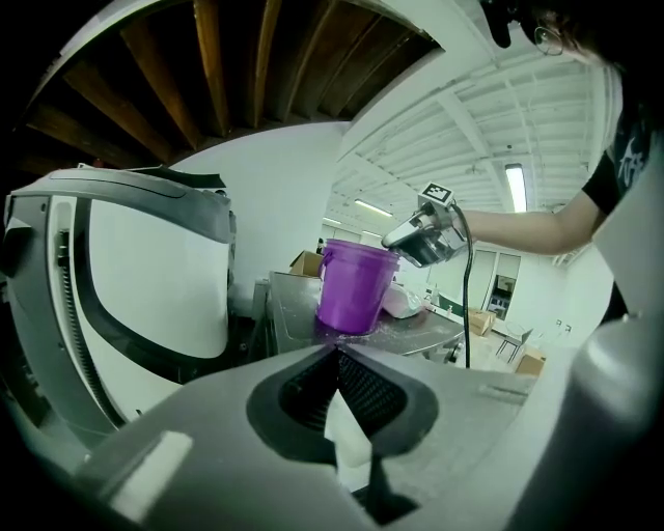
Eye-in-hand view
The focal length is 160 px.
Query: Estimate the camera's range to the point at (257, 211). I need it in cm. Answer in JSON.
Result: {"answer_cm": 133.0}
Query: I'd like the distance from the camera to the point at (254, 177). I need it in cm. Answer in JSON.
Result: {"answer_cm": 122.4}
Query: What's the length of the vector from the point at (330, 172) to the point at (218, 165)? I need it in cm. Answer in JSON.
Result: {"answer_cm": 112.0}
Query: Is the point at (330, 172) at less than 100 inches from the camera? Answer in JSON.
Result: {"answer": true}
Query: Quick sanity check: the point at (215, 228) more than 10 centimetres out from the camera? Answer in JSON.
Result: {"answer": true}
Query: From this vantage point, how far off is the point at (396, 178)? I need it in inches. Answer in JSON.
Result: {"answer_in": 101.0}
